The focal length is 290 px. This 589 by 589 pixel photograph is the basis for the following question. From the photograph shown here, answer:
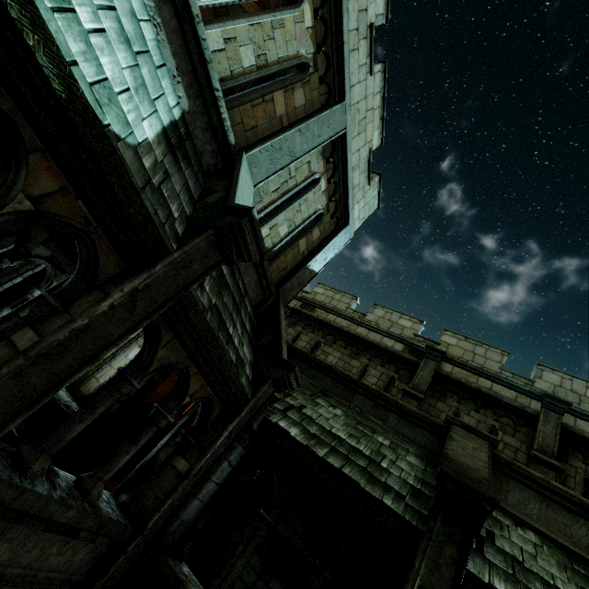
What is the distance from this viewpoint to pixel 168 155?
133 inches

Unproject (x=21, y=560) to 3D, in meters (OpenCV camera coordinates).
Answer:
(-2.89, 2.82, 3.12)

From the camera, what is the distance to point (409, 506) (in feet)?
14.4

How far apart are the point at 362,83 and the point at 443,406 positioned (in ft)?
31.9

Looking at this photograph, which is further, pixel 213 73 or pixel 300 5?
pixel 300 5

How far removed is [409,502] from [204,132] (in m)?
6.47

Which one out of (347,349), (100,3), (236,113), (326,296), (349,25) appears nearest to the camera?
(100,3)

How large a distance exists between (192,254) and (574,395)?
11948 mm

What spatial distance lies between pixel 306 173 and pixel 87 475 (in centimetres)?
669

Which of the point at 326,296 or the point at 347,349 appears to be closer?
the point at 347,349

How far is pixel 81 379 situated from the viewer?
1138 centimetres

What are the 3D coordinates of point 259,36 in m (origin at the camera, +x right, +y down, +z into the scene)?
(-0.56, -4.20, 4.80)

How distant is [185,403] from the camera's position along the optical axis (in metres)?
4.46

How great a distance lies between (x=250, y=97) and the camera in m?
4.98

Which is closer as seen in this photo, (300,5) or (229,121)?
(229,121)

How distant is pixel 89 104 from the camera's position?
7.34 ft

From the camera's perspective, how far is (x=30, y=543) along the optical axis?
3135mm

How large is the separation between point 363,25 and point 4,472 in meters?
9.37

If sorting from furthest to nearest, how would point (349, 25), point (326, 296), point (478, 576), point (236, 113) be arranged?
point (326, 296), point (349, 25), point (236, 113), point (478, 576)

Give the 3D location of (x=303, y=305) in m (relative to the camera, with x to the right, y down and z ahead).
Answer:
(0.41, 0.50, 13.80)

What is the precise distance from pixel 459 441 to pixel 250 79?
24.1 feet

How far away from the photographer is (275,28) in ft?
16.4

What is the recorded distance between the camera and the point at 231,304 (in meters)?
4.98
